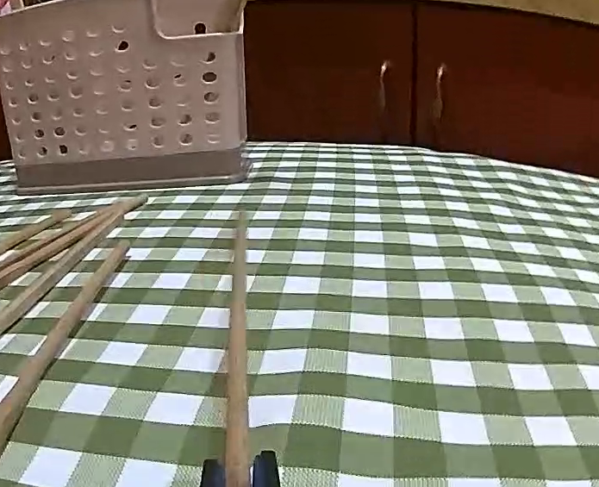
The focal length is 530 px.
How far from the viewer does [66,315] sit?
194 mm

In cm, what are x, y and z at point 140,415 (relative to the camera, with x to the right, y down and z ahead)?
(-4.7, 5.1, 14.7)

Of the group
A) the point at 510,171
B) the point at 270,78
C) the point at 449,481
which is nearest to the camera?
the point at 449,481

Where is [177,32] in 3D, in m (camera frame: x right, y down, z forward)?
(-0.087, -0.166, 0.379)

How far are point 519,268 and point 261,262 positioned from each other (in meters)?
0.127

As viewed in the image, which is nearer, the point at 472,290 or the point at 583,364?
the point at 583,364

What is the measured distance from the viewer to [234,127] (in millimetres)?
362

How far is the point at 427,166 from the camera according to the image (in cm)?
41.3

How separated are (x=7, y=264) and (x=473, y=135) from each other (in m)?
0.559

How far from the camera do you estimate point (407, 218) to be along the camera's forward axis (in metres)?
0.305

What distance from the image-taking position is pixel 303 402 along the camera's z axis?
0.504ft

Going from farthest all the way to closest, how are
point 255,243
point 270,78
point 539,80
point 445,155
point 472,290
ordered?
point 270,78, point 539,80, point 445,155, point 255,243, point 472,290

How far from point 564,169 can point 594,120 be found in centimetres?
7.5

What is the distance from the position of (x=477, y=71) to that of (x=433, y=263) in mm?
447

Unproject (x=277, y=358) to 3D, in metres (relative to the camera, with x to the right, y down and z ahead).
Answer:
(-0.007, 0.039, 0.177)

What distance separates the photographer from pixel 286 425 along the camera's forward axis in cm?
14.4

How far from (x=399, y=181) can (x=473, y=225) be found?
0.284ft

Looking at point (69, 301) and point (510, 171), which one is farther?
point (510, 171)

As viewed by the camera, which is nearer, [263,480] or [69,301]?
[263,480]

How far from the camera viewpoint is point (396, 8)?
0.619 meters

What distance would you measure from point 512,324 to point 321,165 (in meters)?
0.238

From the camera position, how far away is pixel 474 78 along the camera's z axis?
0.609m

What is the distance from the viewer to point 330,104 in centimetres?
71.0
